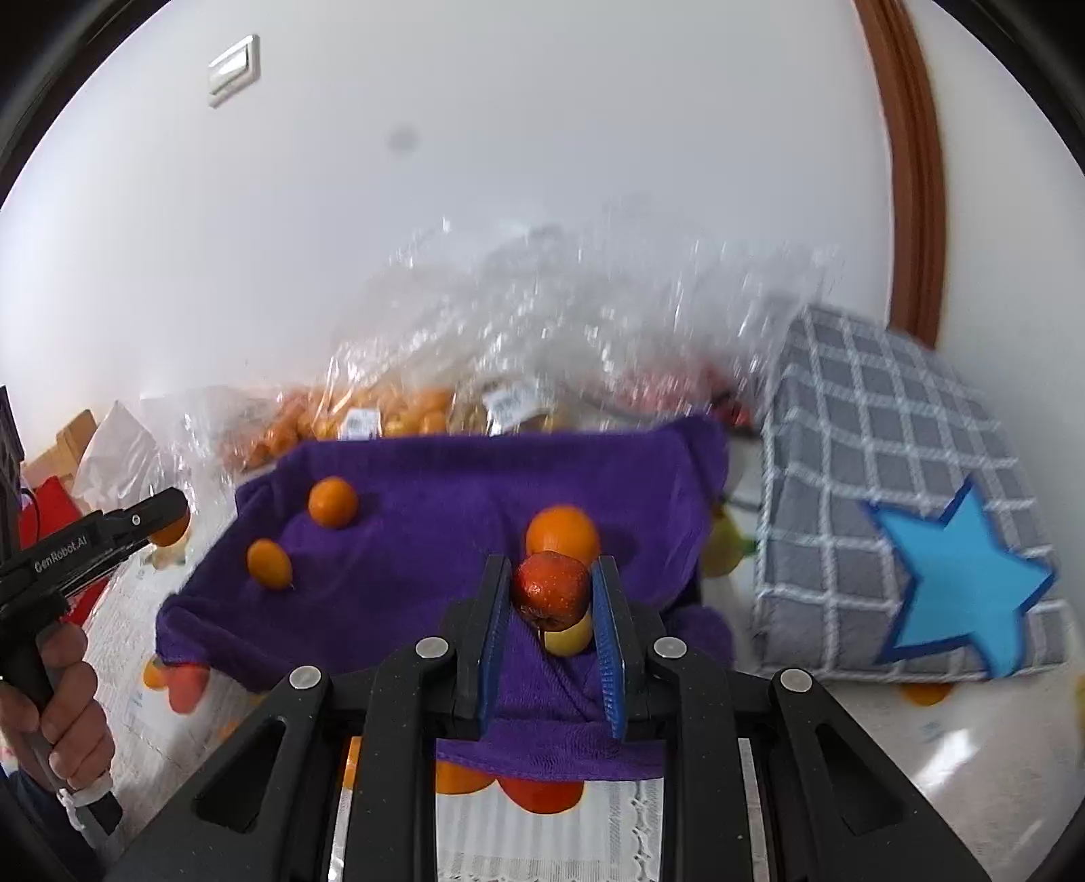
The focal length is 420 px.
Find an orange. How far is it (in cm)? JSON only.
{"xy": [567, 531], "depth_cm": 21.1}
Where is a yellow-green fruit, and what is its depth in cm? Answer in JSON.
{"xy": [570, 641], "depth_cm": 18.0}
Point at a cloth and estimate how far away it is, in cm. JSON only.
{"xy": [442, 503], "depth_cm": 30.0}
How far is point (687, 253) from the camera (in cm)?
24.8
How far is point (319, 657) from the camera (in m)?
0.196
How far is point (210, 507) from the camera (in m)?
0.339
